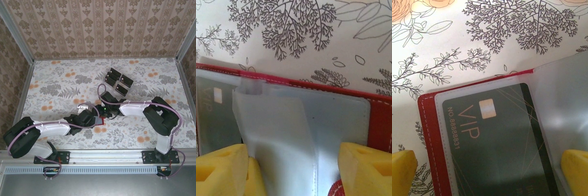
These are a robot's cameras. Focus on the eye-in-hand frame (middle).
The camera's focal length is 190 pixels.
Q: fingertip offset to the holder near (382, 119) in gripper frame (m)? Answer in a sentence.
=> To land the fingertips on the holder near (382, 119), translate the gripper 0.039 metres right, 0.021 metres up and 0.002 metres back.
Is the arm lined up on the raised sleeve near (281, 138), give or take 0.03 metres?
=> yes
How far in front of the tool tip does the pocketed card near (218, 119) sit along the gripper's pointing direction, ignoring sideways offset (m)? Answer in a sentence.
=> The approach depth from the fingertips to the pocketed card near (218, 119) is about 0.048 metres.
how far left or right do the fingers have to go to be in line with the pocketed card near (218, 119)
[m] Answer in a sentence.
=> Relative to the jaws, the side-to-side position of the pocketed card near (218, 119) is 0.057 metres left.
